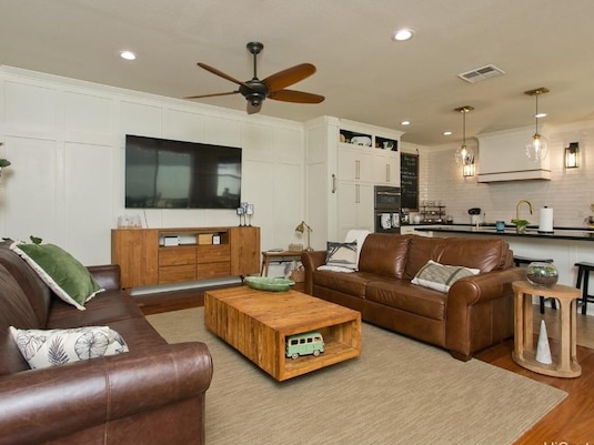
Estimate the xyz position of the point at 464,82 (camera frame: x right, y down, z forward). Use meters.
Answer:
(1.96, -1.65, 4.13)

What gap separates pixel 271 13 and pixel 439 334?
111 inches

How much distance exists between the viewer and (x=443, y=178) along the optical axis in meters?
7.90

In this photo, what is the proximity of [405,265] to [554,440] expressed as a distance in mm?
2020

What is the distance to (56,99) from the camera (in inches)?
151

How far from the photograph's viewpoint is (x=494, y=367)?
2583 mm

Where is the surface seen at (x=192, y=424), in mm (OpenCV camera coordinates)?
(-378, 728, 1236)

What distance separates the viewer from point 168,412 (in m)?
1.19

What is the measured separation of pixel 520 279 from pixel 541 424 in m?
1.35

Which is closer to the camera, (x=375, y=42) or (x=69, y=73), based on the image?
(x=375, y=42)

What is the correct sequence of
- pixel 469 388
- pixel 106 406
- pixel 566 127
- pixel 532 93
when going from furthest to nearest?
pixel 566 127
pixel 532 93
pixel 469 388
pixel 106 406

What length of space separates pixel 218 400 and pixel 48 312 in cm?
126

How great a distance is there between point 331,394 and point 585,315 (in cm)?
334

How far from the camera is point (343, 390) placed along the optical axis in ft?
7.27

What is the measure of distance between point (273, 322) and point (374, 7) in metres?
2.41

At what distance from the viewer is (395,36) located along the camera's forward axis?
3.00m

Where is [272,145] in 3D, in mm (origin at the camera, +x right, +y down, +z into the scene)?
(-411, -1260, 5626)

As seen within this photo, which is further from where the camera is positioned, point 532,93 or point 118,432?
point 532,93

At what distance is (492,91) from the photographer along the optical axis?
4.42m

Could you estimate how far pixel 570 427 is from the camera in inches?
75.0

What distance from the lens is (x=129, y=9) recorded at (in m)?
2.54

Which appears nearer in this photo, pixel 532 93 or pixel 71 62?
pixel 71 62

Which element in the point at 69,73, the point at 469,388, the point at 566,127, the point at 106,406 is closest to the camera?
the point at 106,406
